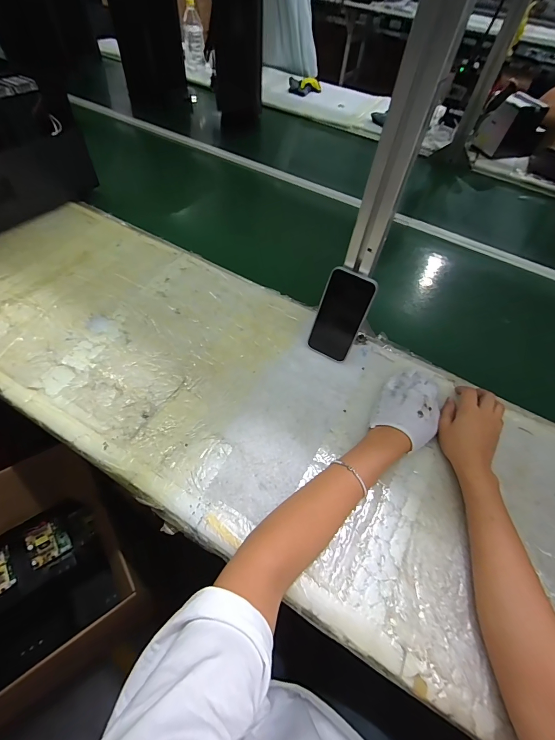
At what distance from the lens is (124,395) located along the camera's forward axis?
512 millimetres

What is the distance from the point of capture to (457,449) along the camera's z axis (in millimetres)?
468

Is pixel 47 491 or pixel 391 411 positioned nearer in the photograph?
pixel 391 411

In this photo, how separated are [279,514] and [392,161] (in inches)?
16.25

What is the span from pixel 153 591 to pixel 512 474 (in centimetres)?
79.3

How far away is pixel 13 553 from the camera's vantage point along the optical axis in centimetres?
89.0

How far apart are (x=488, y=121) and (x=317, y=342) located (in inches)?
42.17

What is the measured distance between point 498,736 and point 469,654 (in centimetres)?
6.2

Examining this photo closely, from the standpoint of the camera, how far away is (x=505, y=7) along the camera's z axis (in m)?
0.837

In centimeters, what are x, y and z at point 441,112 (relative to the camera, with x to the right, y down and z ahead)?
(55.1, -86.1, 113.8)

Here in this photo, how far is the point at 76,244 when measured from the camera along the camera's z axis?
697 millimetres

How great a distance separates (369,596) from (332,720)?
0.225 meters

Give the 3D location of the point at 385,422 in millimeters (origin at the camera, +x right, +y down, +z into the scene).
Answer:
(153, 74, 481)

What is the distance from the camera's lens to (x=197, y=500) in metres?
0.431

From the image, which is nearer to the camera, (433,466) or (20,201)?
(433,466)

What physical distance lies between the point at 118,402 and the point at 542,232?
129.1cm

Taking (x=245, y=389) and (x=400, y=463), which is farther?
(x=245, y=389)

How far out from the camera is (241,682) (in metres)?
0.248

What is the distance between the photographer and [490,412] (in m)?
0.482

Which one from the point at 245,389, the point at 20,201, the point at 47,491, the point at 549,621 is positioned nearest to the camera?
the point at 549,621

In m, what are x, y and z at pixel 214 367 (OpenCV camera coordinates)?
(-0.102, -0.005, 0.550)

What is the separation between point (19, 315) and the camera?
0.587 meters

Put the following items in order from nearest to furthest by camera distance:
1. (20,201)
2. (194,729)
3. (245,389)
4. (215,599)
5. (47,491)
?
(194,729), (215,599), (245,389), (20,201), (47,491)
